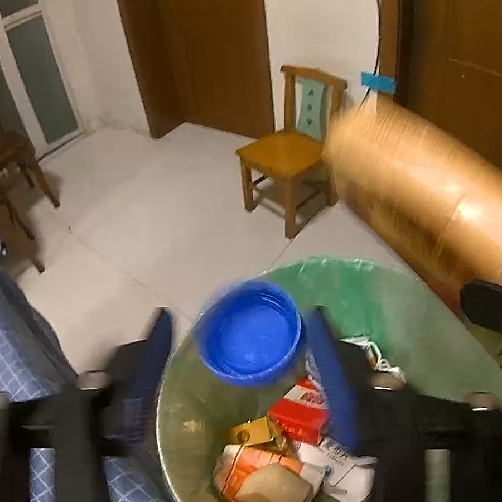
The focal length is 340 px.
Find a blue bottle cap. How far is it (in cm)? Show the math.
Position in the image: (250, 338)
Edges: (211, 371), (293, 299)
Span in the image = sqrt((293 - 211)^2 + (371 - 299)^2) = 109 px
Actual span ≈ 3.8 cm
Depth = focal length * actual span / span in the image = 340 * 3.8 / 109 = 11.9 cm
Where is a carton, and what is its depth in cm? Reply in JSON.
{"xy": [453, 210], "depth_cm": 10.0}
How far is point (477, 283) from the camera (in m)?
0.094
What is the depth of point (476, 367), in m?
0.202
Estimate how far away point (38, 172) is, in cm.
148.5
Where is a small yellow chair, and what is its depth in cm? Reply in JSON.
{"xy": [286, 160], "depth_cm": 115.0}
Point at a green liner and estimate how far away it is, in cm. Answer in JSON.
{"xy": [409, 288], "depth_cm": 24.5}
